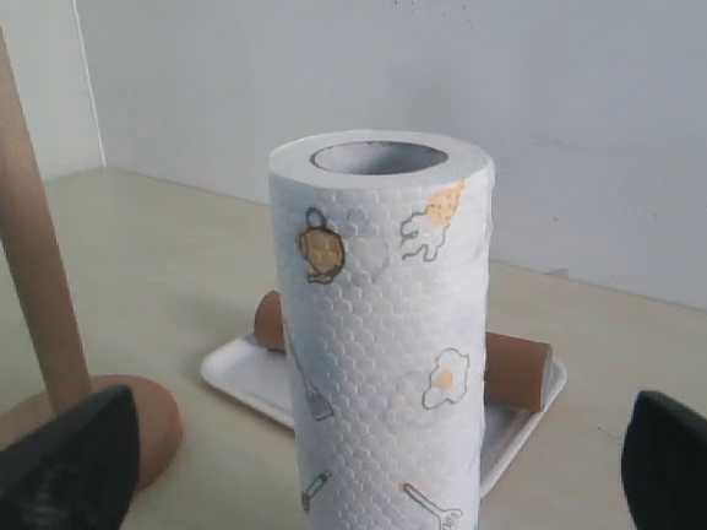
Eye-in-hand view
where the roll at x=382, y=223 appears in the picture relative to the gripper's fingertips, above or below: above
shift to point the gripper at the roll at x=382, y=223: left: 0.1cm, up: 2.0cm
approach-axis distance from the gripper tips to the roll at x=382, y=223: 7.7cm
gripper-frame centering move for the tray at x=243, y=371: left: 11.9cm, down: 18.5cm
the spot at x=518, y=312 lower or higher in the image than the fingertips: higher
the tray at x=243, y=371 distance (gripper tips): 40.8cm
